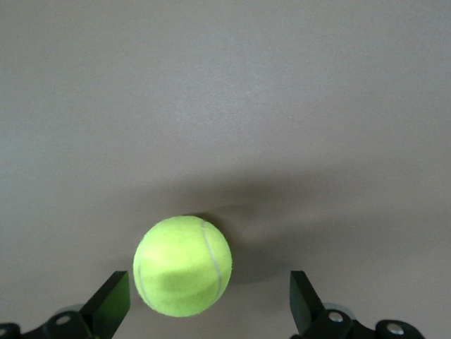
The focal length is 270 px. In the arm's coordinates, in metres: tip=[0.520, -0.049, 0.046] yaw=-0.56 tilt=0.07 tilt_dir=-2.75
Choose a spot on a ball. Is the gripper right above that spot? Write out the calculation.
Ball: at (182, 265)
Spot straight below the gripper: (210, 274)
Gap right in the image: about -0.016 m
Gap up in the image: about 0.007 m
Image right, in the arm's axes = (cos(yaw), sin(yaw)) = (cos(-0.56), sin(-0.56)) = (0.847, -0.531)
Image up, in the arm's axes = (-sin(yaw), cos(yaw)) = (0.531, 0.847)
Move = gap right * image right + gap up * image up = -0.016 * (0.847, -0.531) + 0.007 * (0.531, 0.847) = (-0.010, 0.014) m
Target = tip + move = (0.520, -0.049) + (-0.010, 0.014) = (0.510, -0.035) m
Length of the move = sqrt((-0.010)^2 + 0.014^2) = 0.017 m
Lined up (within 0.02 m)? 0.017 < 0.02, so yes
